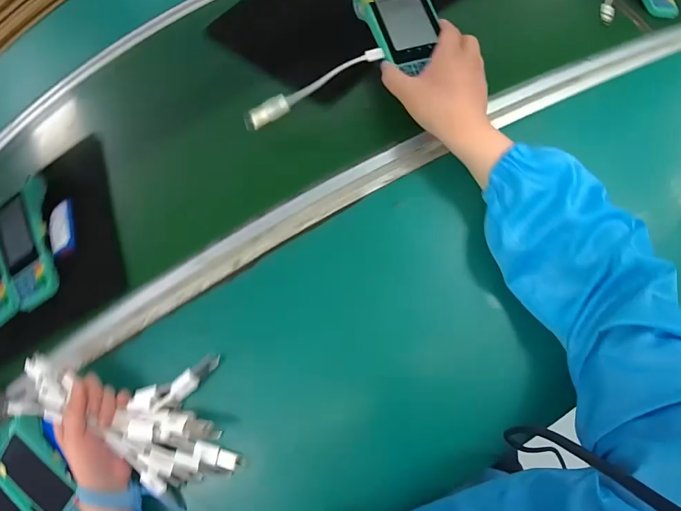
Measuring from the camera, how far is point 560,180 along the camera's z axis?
346 millimetres

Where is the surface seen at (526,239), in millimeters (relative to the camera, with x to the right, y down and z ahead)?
(163, -16, 352)

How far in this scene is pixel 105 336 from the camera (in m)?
0.43

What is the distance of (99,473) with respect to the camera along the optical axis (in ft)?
1.11

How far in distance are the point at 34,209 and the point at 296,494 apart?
0.47 meters

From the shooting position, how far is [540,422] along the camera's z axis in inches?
14.35

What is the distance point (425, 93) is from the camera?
0.40 m

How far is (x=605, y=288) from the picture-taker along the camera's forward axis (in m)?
0.31

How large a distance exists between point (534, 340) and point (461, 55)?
29.7 centimetres

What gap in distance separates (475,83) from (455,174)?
0.333 ft

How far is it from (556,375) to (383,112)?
361 millimetres

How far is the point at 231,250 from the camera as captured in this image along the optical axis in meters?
0.44

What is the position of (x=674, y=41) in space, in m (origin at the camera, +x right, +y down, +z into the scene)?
(0.537, -0.367, 0.476)

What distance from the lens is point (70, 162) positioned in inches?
20.08

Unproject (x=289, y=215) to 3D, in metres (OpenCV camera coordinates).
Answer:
(-0.054, -0.042, 0.447)

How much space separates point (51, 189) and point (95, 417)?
32.9 cm

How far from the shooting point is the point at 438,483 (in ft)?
1.19
